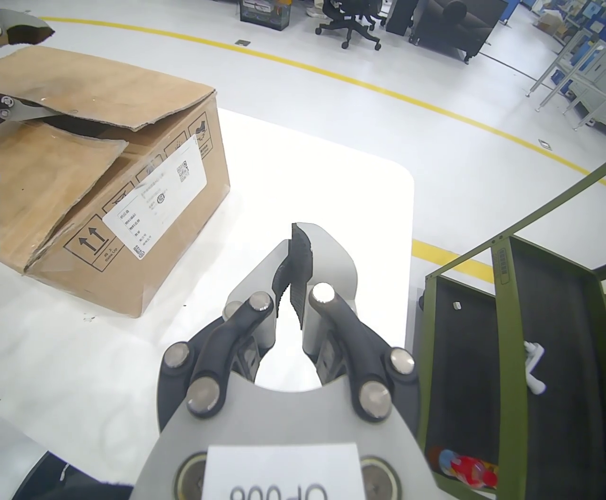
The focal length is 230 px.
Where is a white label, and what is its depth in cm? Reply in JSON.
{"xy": [156, 196], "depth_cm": 22.8}
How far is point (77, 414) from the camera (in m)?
0.225
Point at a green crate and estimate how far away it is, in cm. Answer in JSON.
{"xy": [509, 361], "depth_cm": 46.5}
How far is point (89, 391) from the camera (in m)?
0.237
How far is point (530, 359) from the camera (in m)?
0.466
